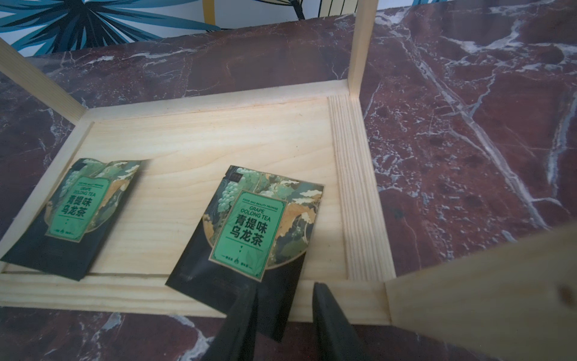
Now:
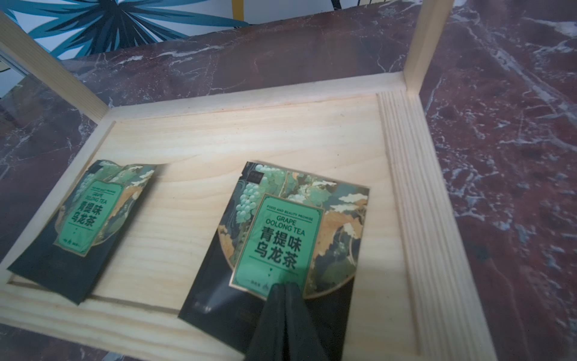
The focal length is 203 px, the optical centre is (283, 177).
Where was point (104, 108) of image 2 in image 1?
[81, 109]
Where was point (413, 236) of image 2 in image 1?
[348, 203]
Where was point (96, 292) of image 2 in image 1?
[93, 270]
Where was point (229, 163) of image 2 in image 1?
[207, 157]
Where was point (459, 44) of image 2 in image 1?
[394, 55]
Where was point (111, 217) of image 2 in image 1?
[101, 207]
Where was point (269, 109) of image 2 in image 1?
[240, 109]
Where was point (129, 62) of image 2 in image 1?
[100, 62]
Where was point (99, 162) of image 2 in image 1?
[82, 160]
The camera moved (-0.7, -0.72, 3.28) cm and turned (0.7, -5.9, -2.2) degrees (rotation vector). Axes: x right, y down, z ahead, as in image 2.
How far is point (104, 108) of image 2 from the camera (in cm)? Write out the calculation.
In image 1: (81, 109)
Lens distortion: small
With the camera's turn undone = (81, 109) rotated by (-0.7, 5.9, 2.2) degrees = (122, 111)
Disparity in x = 122 - 104 = 18 px
Pixels from centre = 122 - 283 = -161 px
Depth = (focal length × move right - pixels from centre × move ahead) / disparity = (203 × (-0.7) - (-161) × 3.28) / 18 = (-142.1 - (-528.08)) / 18 = 385.98 / 18 = 21.4 cm
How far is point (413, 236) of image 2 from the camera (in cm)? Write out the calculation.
In image 1: (348, 203)
Lens distortion: small
With the camera's turn undone = (348, 203) rotated by (-0.7, 5.9, 2.2) degrees = (371, 210)
Disparity in x = 371 - 413 = -42 px
Pixels from centre = 371 - 283 = 88 px
Depth = (focal length × move right - pixels from centre × move ahead) / disparity = (203 × (-0.7) - 88 × 3.28) / (-42) = (-142.1 - 288.64) / (-42) = -430.74 / (-42) = 10.3 cm
